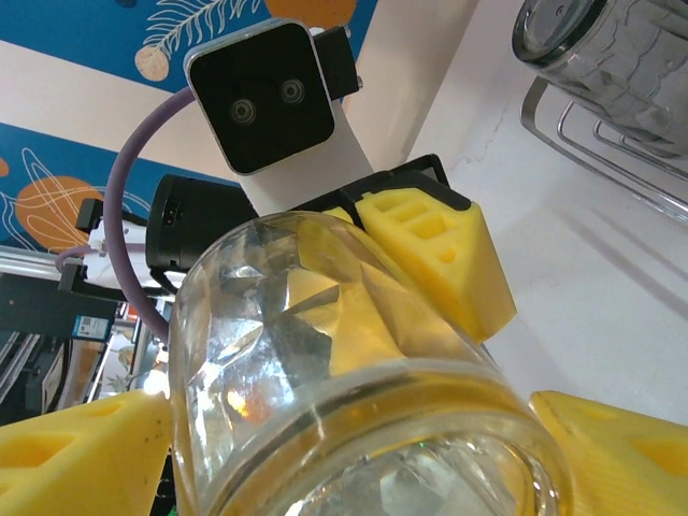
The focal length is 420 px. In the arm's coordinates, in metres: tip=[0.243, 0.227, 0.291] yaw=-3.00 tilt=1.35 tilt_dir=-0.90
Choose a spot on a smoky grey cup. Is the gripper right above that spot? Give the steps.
Smoky grey cup: pixel (602, 48)
Spot straight below the gripper: right of the image
Error right in the image ~ 0.024 m, ignoring height (the point only appears left of the landing spot because of the viewpoint)
Error up in the image ~ 0.187 m
Image right, in the arm's axes = (cos(yaw), sin(yaw)) = (cos(-3.00), sin(-3.00)) = (-0.990, -0.141)
Image up, in the arm's axes = (-sin(yaw), cos(yaw)) = (0.141, -0.990)
Move = error right * image right + error up * image up = 0.024 * (-0.990, -0.141) + 0.187 * (0.141, -0.990) = (0.003, -0.189) m
Target = tip + move = (0.243, 0.227) + (0.003, -0.189) = (0.246, 0.038) m
Distance to move = sqrt(0.003**2 + (-0.189)**2) = 0.189 m
Lined up (within 0.02 m)? 0.189 >= 0.02, so no
